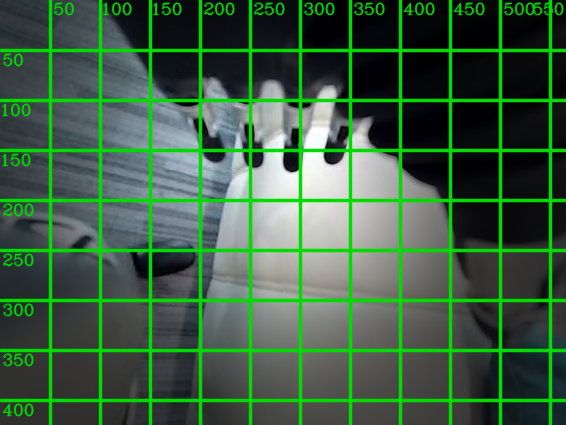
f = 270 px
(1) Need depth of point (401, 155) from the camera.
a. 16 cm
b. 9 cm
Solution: b
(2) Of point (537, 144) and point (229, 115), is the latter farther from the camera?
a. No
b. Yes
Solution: b
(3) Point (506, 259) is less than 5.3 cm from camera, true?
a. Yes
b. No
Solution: b
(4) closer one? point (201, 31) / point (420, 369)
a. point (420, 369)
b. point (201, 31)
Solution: b
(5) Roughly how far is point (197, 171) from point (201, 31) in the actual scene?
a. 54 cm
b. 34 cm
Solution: a
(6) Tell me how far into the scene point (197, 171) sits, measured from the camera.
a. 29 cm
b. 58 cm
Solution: b
